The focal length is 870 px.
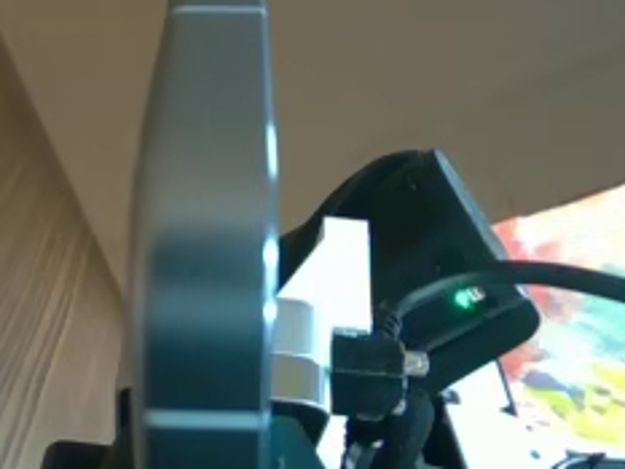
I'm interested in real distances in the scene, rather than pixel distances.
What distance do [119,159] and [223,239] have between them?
86.8cm

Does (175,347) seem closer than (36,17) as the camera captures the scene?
Yes

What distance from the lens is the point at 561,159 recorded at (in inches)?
37.03

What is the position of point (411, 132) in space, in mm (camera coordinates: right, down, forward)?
(99, -106, 906)

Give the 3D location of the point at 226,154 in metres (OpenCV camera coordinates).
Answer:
(-0.006, -0.006, 0.062)

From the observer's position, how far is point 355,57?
33.94 inches

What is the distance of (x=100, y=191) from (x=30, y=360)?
0.895 ft

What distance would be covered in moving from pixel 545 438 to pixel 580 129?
0.61m

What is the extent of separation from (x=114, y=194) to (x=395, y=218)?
68.3 cm

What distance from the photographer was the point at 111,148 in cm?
89.3

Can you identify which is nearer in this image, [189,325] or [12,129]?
[189,325]

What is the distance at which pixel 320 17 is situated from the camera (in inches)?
33.09

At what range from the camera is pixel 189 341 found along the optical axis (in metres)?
0.06

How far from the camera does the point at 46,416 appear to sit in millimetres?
685

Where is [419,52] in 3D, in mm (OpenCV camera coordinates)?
(104, -181, 867)

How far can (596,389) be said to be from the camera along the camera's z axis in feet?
9.40

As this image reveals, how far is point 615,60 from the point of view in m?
0.90

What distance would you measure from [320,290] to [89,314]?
0.70m

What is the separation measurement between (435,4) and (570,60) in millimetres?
151

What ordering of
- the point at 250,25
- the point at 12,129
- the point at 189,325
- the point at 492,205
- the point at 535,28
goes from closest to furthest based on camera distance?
the point at 189,325, the point at 250,25, the point at 12,129, the point at 535,28, the point at 492,205

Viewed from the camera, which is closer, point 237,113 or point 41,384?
point 237,113

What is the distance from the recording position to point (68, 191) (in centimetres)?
88.9

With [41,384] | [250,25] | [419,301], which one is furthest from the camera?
[41,384]
